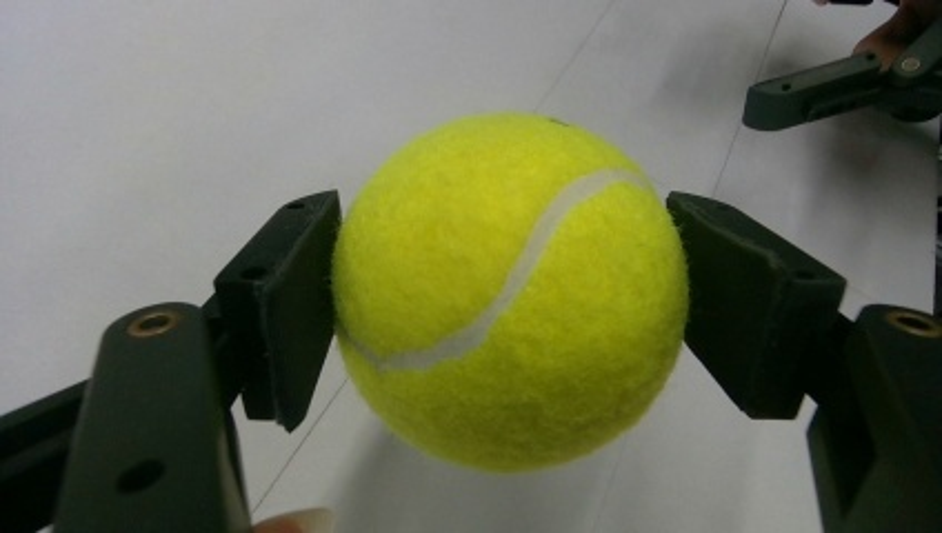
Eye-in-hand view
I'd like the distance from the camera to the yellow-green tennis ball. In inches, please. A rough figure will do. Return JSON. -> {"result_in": 3}
